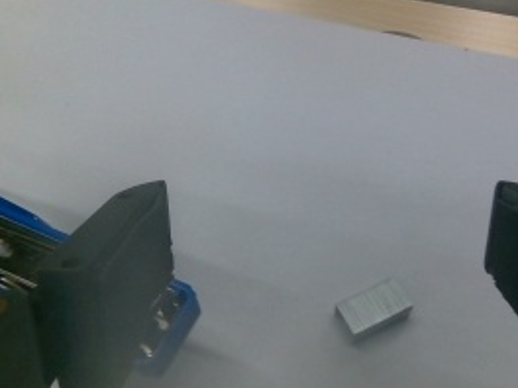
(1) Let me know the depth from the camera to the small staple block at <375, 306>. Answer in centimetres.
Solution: 14.9 cm, roughly.
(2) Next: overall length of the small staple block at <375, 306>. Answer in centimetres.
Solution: 2.4 cm or so.
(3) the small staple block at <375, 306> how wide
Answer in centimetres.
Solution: It's about 1.3 cm across.
